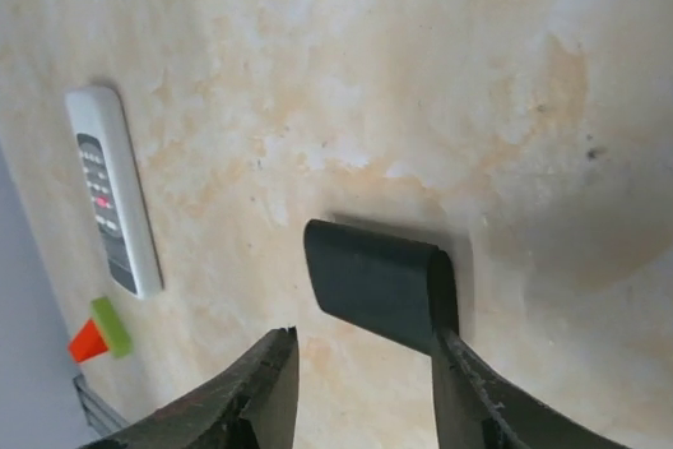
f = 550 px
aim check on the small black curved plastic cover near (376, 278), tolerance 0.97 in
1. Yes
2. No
1.
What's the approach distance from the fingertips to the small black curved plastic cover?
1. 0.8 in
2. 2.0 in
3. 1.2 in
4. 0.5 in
3.
